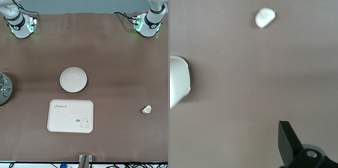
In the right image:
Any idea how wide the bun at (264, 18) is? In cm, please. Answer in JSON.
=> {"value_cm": 6.4}
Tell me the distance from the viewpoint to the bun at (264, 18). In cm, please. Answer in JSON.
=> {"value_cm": 58.9}
